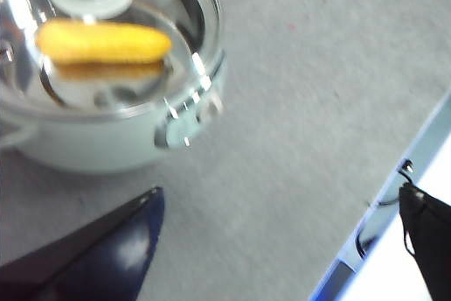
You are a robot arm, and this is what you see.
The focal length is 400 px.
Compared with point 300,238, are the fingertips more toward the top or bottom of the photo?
Top.

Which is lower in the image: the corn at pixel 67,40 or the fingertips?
The fingertips.

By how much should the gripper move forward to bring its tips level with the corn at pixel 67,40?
259 millimetres.

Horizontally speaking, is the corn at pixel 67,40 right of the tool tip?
No.

